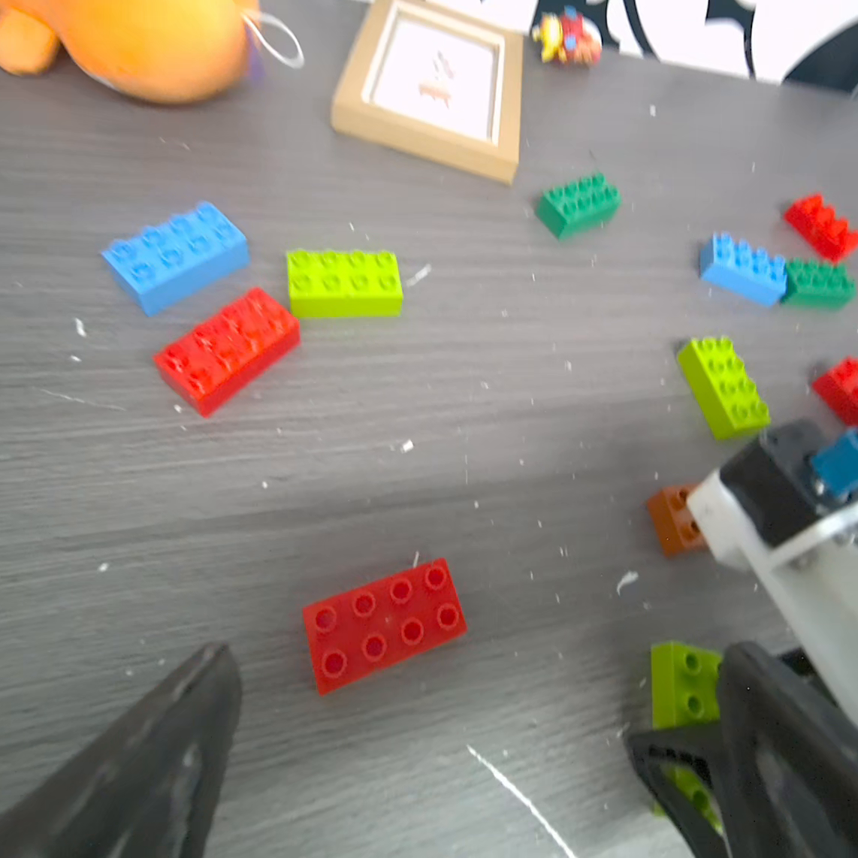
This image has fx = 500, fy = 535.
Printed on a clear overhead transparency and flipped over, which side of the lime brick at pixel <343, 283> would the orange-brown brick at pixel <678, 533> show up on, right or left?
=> Left
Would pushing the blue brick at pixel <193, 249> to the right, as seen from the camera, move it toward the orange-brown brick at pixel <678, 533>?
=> Yes
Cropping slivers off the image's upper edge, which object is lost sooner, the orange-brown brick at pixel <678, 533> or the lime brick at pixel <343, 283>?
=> The lime brick
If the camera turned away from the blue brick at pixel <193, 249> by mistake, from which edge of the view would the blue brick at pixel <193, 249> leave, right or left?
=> Left
